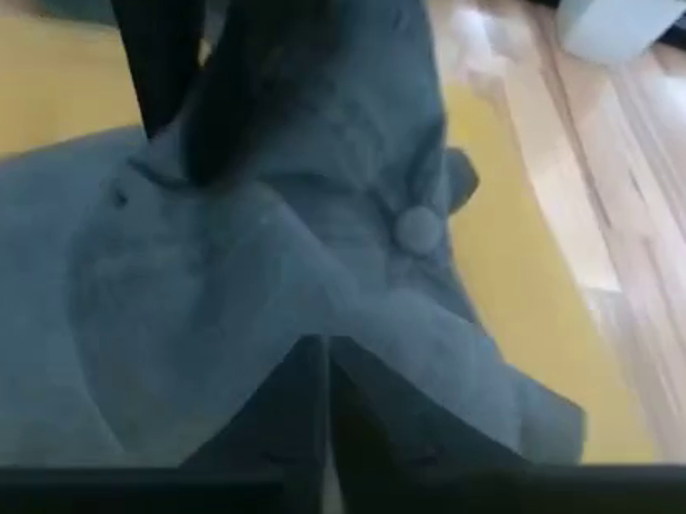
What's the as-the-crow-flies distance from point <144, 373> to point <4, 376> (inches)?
1.7 in

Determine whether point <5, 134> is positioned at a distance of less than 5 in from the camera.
No

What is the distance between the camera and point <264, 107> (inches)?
6.1 in

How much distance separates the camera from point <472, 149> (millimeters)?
353 mm

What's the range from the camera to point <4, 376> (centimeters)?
14.9 cm

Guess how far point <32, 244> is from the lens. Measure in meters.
0.168 m

